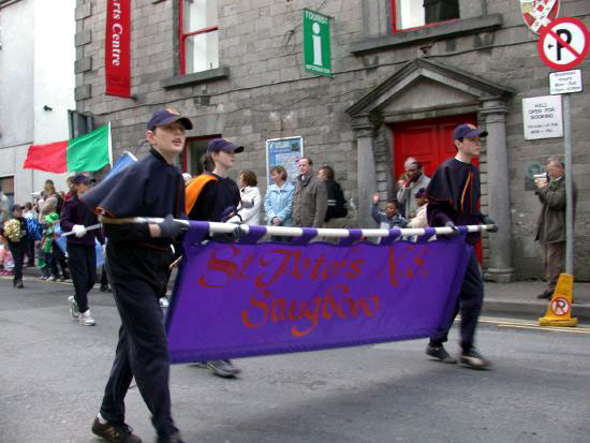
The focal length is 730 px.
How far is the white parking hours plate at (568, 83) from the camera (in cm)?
846.9
